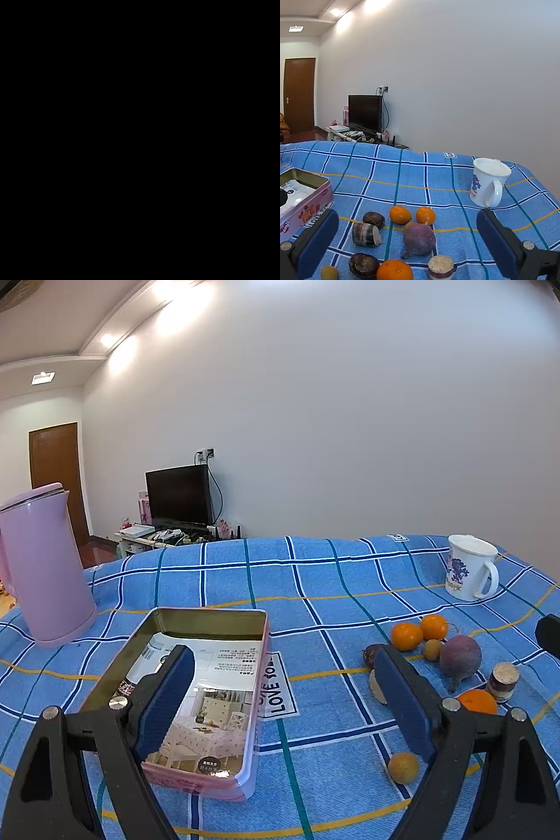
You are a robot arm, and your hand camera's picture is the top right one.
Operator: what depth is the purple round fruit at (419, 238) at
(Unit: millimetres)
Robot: 205mm
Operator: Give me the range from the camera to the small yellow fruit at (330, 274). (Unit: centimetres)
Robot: 13.8cm
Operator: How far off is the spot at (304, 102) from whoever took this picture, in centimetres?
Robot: 362.1cm
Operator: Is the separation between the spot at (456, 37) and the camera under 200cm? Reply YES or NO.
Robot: YES
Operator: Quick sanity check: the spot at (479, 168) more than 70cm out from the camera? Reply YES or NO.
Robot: NO
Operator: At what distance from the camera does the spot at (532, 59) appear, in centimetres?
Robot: 94.8cm
